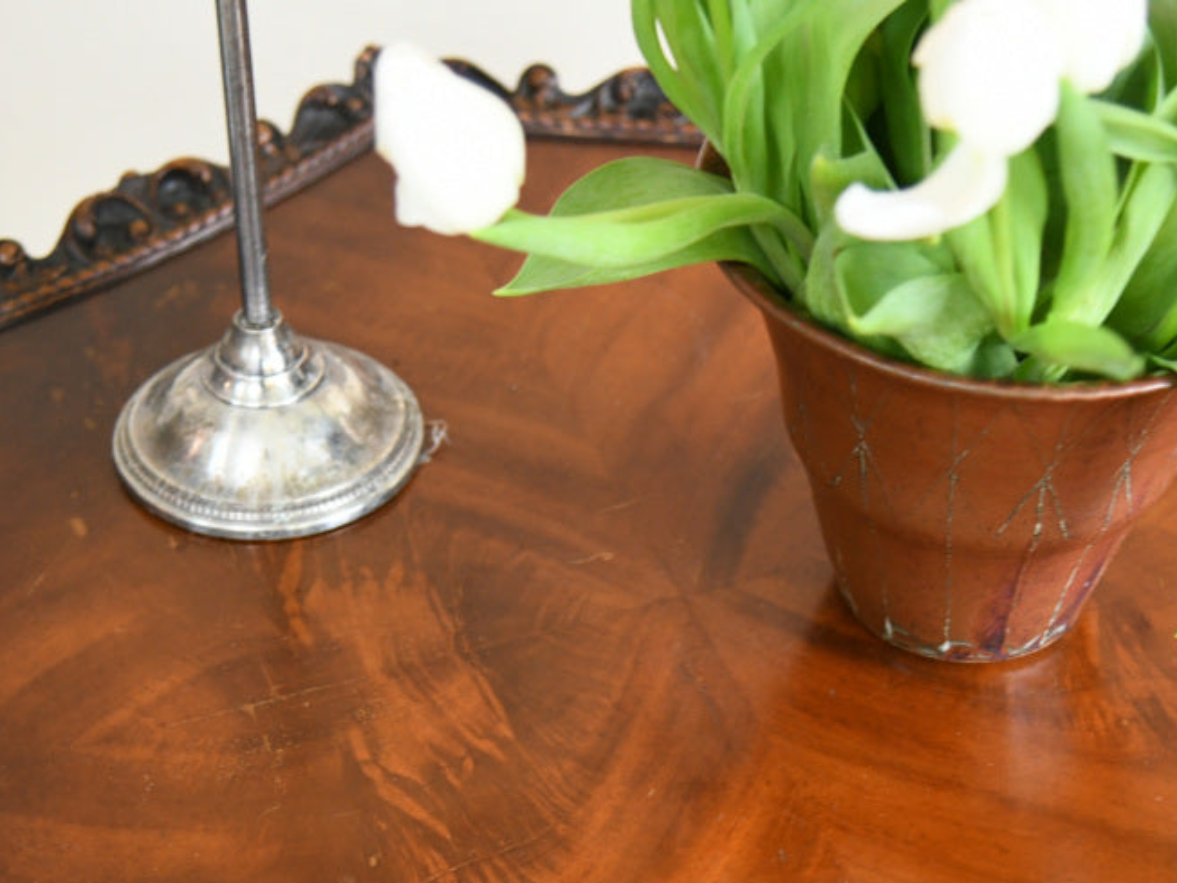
The silver lamp base length?
104 millimeters
how far apart the silver lamp base at <268, 437> and the copper flower pot at <972, 483>
255 millimeters
What depth does the camera see the copper flower pot at?
834 millimeters
